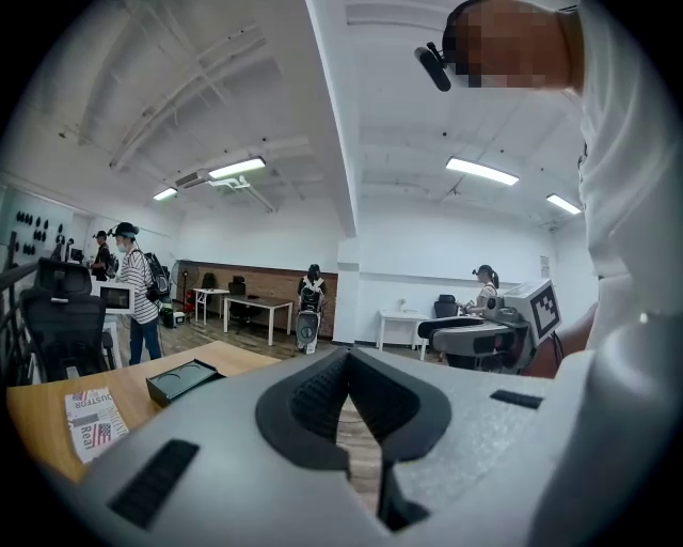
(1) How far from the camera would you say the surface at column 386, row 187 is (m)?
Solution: 2.948 meters.
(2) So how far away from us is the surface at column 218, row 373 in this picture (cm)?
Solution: 46.5 centimeters.
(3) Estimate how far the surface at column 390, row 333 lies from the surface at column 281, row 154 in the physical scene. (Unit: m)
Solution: 3.914 meters.
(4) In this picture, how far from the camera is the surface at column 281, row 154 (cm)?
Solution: 234.0 centimeters.
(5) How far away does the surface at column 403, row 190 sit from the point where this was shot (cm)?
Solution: 294.8 centimeters.
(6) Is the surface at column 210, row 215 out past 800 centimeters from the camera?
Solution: Nope.
